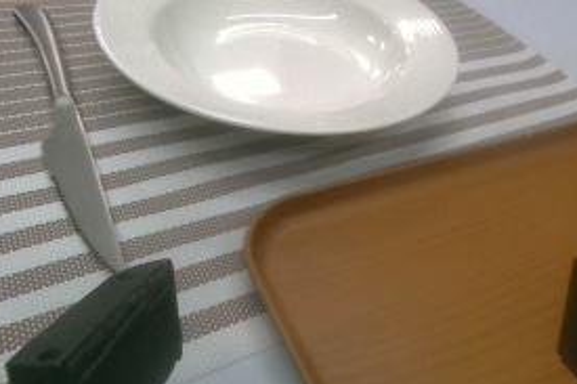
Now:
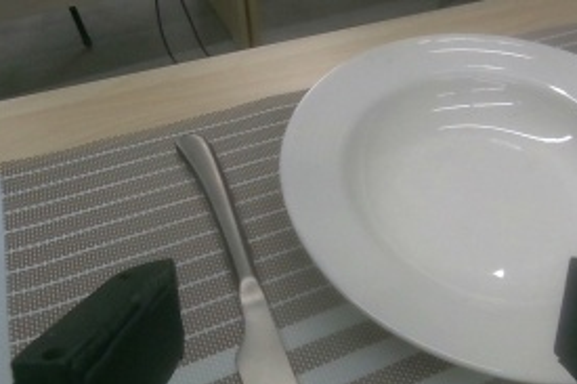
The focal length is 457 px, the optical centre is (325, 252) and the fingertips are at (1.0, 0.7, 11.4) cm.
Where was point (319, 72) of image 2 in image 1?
out of view
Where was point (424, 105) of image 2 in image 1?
out of view
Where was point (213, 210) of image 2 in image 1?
[41, 56]
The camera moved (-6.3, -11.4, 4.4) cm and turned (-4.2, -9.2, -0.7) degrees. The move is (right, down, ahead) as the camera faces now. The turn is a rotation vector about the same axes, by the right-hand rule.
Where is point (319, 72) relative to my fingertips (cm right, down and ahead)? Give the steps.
Match in image 1: out of view, so can't triangulate
Depth by eye ≈ 33.6 cm
Right of the camera = (x - centre x) × depth / focal length = (319 - 325) × 33.6 / 457 = -0.4 cm
Down from the camera = (y - centre y) × depth / focal length = (72 - 252) × 33.6 / 457 = -13.2 cm
From the fingertips = (right, down, depth) - fingertips = (-0.4, -13.2, 33.6) - (1.0, 0.7, 11.4) = (-1.4, -13.9, 22.2) cm
Between the fingers? no
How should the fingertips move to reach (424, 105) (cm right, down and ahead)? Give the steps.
Match in image 1: out of view, so can't triangulate
Depth by eye ≈ 26.0 cm
Right of the camera = (x - centre x) × depth / focal length = (424 - 325) × 26.0 / 457 = 5.6 cm
Down from the camera = (y - centre y) × depth / focal length = (105 - 252) × 26.0 / 457 = -8.4 cm
From the fingertips = (right, down, depth) - fingertips = (5.6, -8.4, 26.0) - (1.0, 0.7, 11.4) = (4.6, -9.1, 14.6) cm
Between the fingers? no
